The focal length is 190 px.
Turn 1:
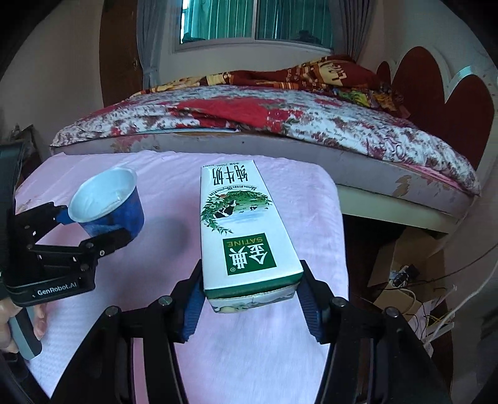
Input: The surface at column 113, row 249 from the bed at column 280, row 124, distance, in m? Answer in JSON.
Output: {"answer_m": 0.388}
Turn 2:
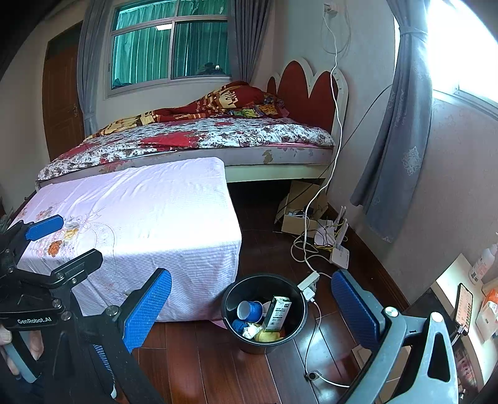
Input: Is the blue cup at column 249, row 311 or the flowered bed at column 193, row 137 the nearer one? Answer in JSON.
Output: {"answer": "blue cup"}
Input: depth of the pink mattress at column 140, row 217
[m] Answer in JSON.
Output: {"answer_m": 0.465}
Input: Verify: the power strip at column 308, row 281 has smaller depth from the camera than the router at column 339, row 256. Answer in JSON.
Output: {"answer": true}
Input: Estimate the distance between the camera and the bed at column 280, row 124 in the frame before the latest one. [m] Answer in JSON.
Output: {"answer_m": 0.386}
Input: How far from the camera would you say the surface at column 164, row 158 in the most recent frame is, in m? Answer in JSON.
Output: {"answer_m": 0.825}
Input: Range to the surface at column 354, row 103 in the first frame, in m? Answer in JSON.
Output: {"answer_m": 0.821}
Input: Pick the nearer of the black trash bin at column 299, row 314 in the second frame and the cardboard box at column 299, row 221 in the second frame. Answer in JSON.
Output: {"answer": "black trash bin"}
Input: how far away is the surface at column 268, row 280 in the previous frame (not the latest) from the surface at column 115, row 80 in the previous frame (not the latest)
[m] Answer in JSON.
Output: {"answer_m": 2.694}
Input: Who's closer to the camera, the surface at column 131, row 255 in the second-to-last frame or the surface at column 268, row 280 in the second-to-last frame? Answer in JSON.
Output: {"answer": "surface at column 268, row 280 in the second-to-last frame"}
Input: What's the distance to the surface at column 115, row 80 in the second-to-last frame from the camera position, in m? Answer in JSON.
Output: {"answer_m": 1.439}
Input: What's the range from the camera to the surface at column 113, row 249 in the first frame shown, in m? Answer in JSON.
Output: {"answer_m": 0.128}
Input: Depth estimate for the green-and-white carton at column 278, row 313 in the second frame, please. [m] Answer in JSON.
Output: {"answer_m": 0.532}
